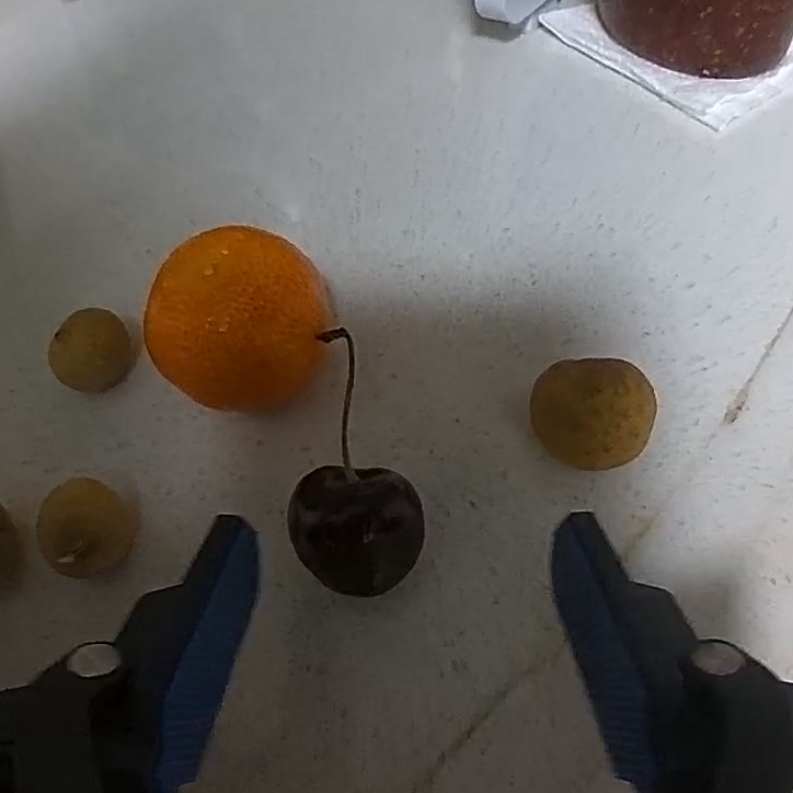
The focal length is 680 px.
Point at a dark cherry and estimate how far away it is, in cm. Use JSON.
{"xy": [353, 518], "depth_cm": 12.8}
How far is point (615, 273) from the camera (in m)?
0.185
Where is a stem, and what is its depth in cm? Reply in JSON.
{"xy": [329, 335], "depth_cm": 15.9}
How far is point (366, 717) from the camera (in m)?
0.126
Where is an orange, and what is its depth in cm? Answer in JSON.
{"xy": [238, 311], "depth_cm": 14.8}
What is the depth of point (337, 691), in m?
0.129
